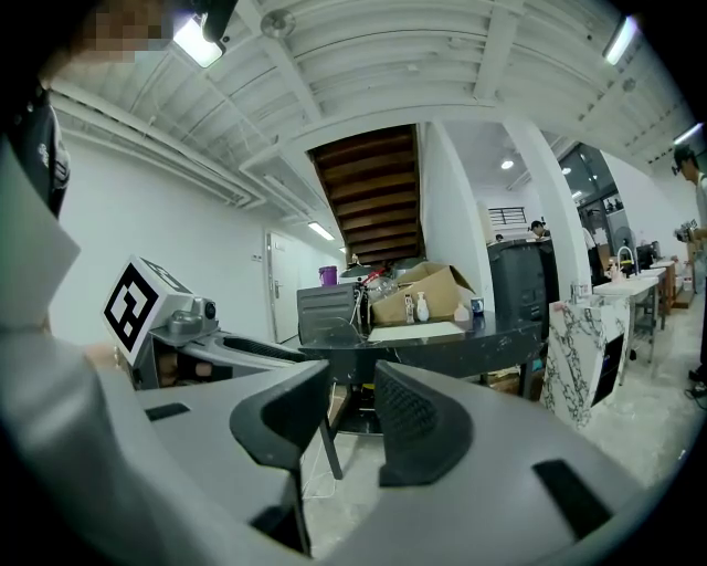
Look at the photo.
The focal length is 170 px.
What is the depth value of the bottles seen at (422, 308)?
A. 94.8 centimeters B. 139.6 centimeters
A. 94.8 centimeters
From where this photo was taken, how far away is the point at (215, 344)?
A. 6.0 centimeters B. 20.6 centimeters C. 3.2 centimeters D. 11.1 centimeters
D. 11.1 centimeters
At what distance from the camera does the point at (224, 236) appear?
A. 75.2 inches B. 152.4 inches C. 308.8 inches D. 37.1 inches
A. 75.2 inches
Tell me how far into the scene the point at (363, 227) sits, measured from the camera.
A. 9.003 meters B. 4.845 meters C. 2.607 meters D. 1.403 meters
C. 2.607 meters
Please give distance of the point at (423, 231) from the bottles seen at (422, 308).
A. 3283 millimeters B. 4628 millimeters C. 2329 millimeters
C. 2329 millimeters
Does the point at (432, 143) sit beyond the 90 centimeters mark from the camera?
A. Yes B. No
A. Yes
